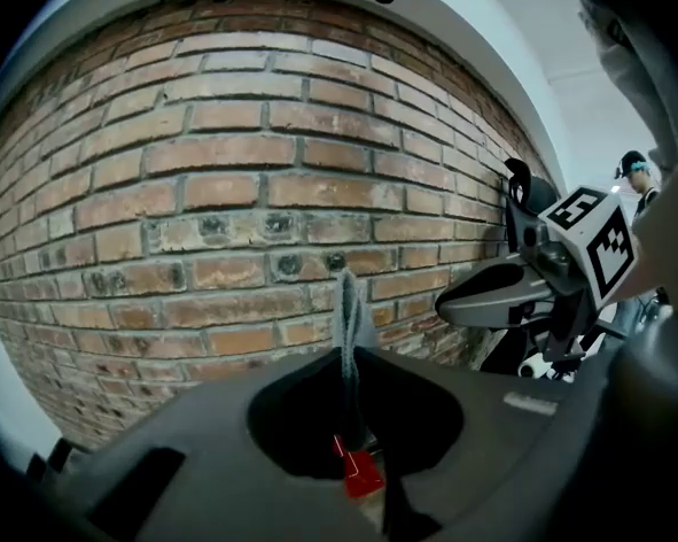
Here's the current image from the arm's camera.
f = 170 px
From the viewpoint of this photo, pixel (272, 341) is 0.28m away.
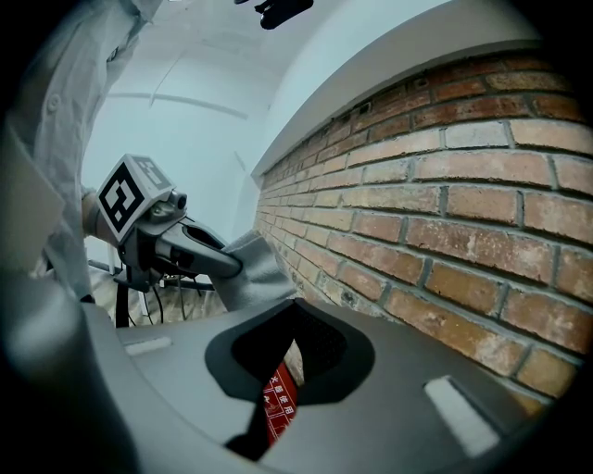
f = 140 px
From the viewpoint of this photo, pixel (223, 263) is 0.16m away.
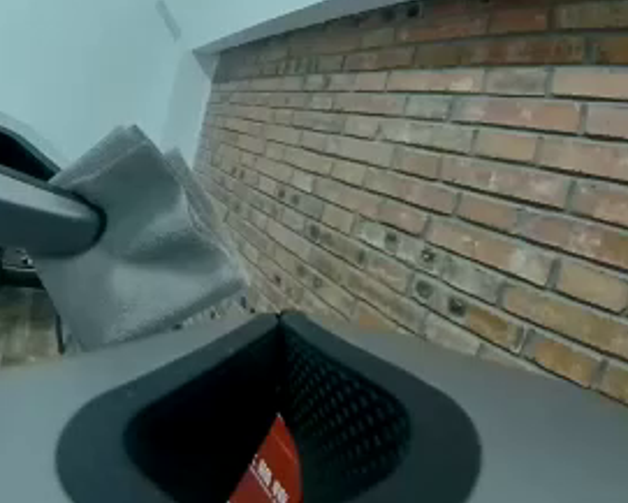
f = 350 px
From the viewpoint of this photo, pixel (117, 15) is 1.26m away.
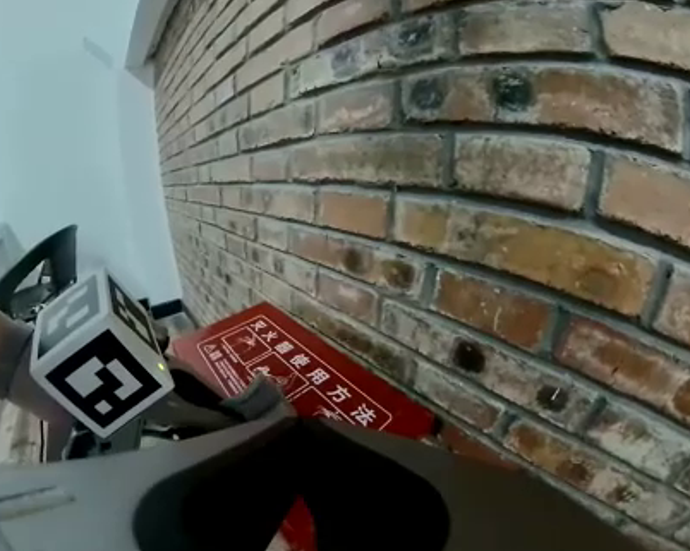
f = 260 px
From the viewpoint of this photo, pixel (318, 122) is 0.32m away.
